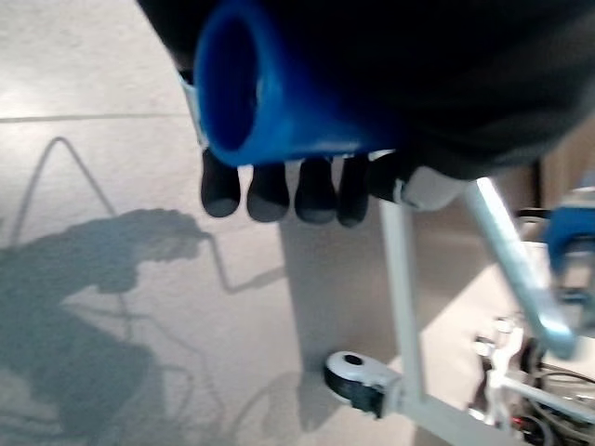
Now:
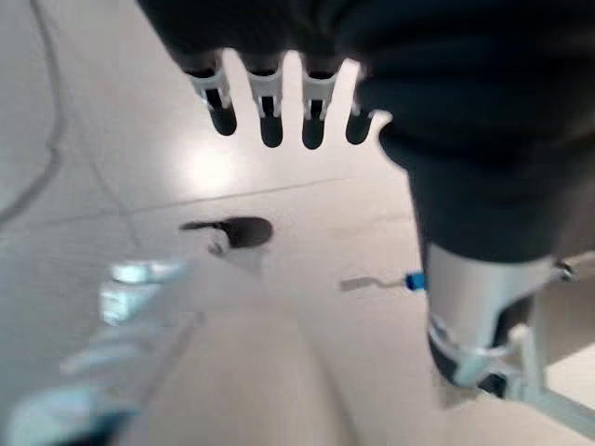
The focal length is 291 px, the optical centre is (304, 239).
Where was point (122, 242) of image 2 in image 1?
out of view
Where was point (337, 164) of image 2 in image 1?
[106, 80]
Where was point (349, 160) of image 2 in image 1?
[131, 75]
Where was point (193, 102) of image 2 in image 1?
out of view
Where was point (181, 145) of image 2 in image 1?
out of view
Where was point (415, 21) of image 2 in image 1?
moved
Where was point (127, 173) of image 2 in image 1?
out of view
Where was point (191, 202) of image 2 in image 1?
out of view
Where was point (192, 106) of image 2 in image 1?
out of view
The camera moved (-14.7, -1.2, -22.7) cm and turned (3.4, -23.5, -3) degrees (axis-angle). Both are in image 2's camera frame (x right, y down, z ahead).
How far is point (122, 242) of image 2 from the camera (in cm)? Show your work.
Same point in image 1: out of view, so can't triangulate
Depth by eye ≈ 57.2 cm
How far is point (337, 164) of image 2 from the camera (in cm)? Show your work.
Same point in image 1: (106, 80)
Lens distortion: small
Without the rotation = (106, 80) rotated by (-3.4, 23.5, 3) degrees = (258, 118)
Shift in x = 258 − 337 = -79 px
Pixels from centre = 258 − 304 = -46 px
Depth = (focal length × move right − pixels from centre × move ahead) ÷ shift = (291 × (-14.7) − (-46) × (-22.7)) ÷ (-79) = (-4277.7 − 1044.2) ÷ (-79) = -5321.9 ÷ (-79) = 67.4 cm
